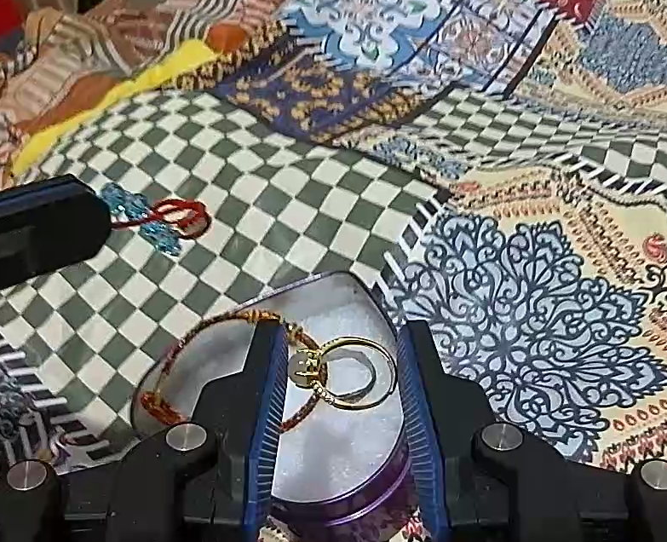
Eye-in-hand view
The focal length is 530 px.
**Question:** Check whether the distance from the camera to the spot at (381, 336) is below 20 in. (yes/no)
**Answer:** Yes.

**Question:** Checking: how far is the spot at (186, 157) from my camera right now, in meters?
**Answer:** 0.275 m.

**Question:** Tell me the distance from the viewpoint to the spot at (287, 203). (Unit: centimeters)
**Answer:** 25.6 cm.

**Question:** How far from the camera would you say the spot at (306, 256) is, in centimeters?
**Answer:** 24.4 cm.

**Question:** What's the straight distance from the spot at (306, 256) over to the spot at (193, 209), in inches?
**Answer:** 2.6 in.

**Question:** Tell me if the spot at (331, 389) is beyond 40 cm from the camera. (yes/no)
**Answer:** No.

